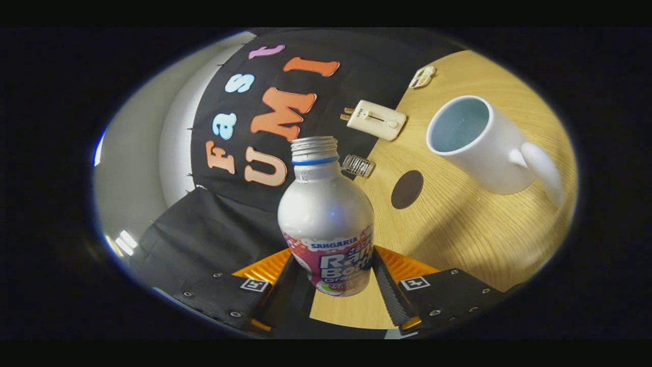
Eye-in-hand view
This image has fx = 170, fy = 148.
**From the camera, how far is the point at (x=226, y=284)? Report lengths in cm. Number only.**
6.5

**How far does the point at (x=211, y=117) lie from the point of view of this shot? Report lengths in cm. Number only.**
81.4

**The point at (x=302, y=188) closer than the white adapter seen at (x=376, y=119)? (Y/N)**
Y

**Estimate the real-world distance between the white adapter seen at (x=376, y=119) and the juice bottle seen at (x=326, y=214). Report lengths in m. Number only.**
0.487

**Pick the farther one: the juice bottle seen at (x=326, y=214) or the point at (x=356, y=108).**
point at (x=356, y=108)

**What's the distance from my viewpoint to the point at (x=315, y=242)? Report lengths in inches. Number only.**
3.7

